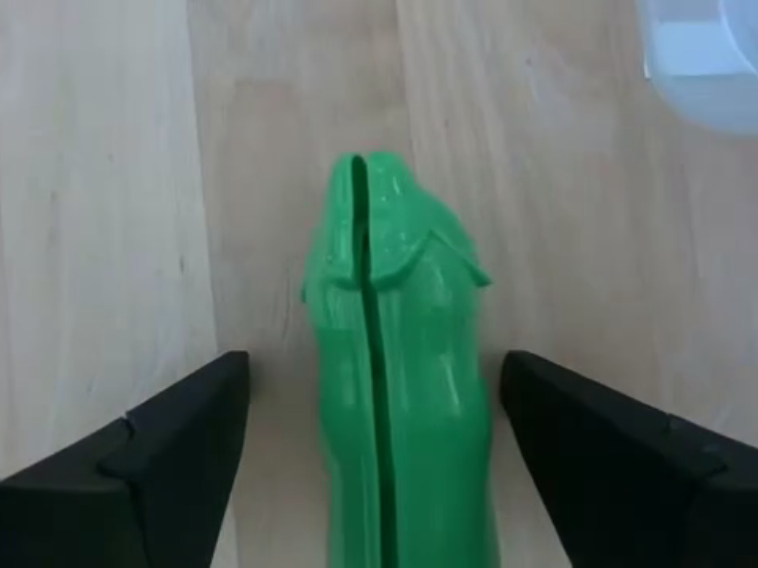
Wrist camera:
> If you covered the half of the photo that doesn't show the part of the container @ (752, 57), which half would stay visible, left or right?
right
> Is the horizontal gap from the container @ (752, 57) to the right edge bigger than half the image width?
no
